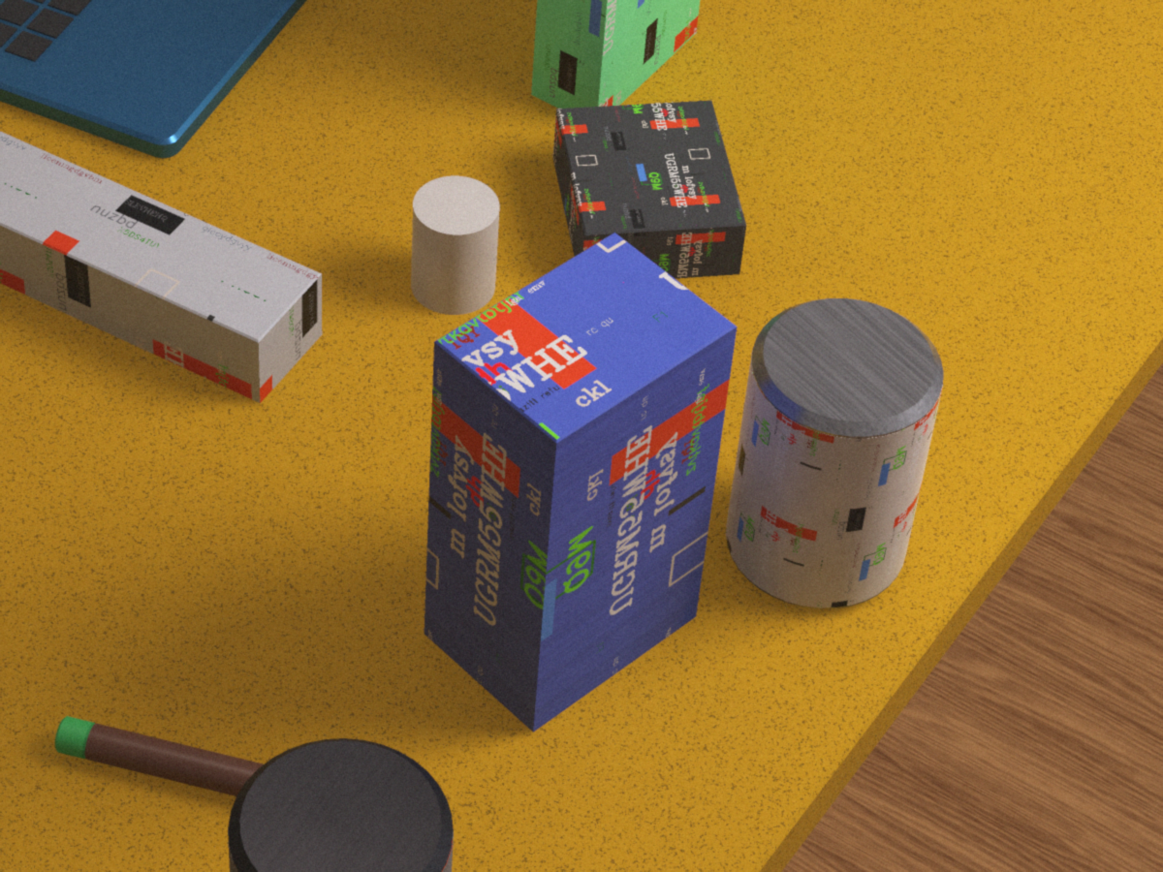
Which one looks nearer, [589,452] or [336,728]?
[589,452]

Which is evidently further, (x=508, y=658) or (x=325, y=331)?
(x=325, y=331)

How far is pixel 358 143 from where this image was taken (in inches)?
53.26

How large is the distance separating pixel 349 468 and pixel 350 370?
5.6 centimetres

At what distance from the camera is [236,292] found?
4.029ft

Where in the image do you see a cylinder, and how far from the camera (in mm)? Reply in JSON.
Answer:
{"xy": [455, 244], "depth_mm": 1250}

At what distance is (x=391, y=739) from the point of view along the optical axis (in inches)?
44.19

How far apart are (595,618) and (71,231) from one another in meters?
0.305

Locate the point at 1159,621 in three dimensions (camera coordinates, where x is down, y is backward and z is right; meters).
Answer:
(0.131, -2.075, 0.409)

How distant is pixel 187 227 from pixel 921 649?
360 mm

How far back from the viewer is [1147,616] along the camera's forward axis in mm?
2078

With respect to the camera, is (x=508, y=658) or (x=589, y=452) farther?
(x=508, y=658)

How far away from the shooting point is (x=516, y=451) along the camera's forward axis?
103.2 cm

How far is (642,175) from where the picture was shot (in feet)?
4.274

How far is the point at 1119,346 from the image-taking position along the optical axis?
4.242 ft

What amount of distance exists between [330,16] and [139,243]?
218 mm

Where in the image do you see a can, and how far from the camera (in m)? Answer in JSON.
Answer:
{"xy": [832, 451], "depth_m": 1.107}

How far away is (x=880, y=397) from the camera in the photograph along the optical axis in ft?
3.638

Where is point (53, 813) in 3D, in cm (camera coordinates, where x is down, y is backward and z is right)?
(14.0, -109.0, -19.6)
